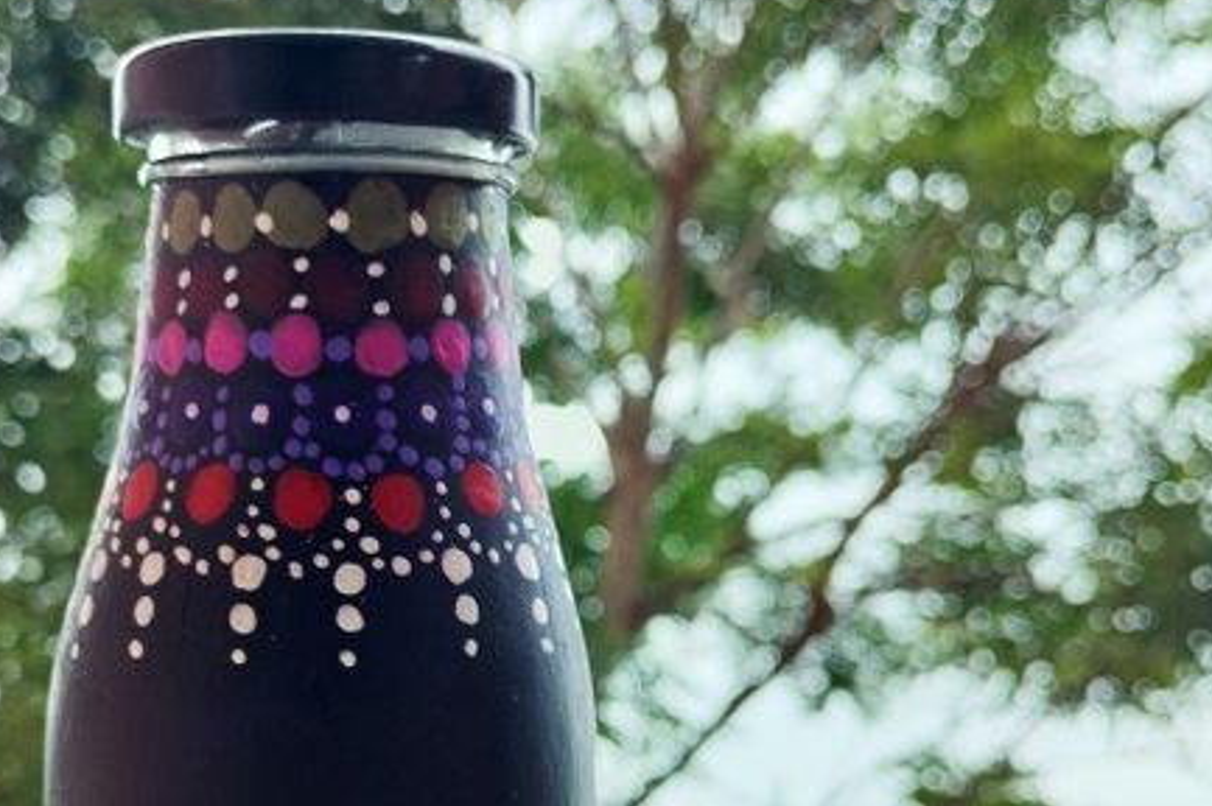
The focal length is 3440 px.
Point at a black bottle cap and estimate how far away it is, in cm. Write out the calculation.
Pixel: (323, 82)
Edges: (116, 82), (536, 93)
Size in the image = √((536 − 116)² + (93 − 82)²) = 420 px
Real size ≈ 4.3 cm
Distance from the camera = focal length × real size ÷ size in the image = 3440 × 4.3 ÷ 420 = 35.2 cm
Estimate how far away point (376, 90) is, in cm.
35.2
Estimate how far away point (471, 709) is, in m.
0.345
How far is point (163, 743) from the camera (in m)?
0.343
